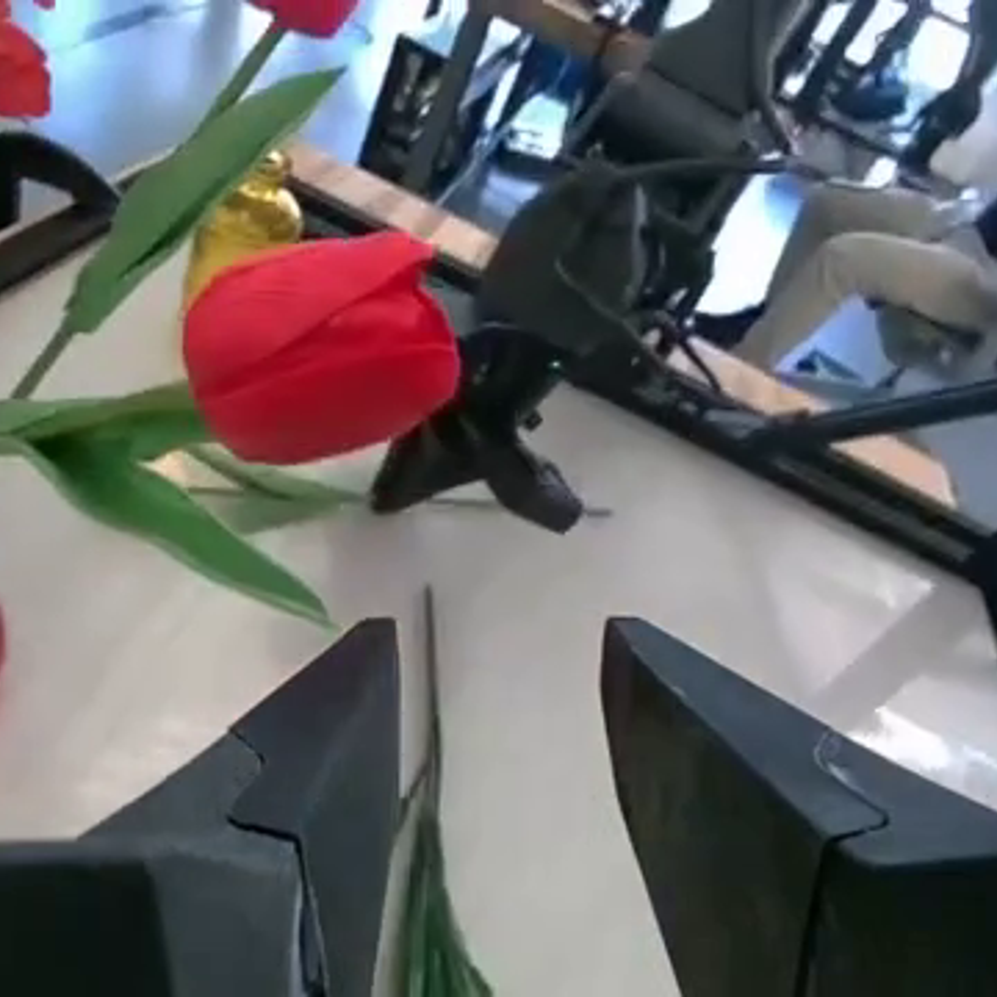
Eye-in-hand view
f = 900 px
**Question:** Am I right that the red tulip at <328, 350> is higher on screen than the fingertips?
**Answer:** yes

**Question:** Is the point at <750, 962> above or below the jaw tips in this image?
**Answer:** below

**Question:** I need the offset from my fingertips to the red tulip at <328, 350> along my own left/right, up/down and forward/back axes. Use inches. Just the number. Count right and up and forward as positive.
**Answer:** -0.9, +1.2, +1.6

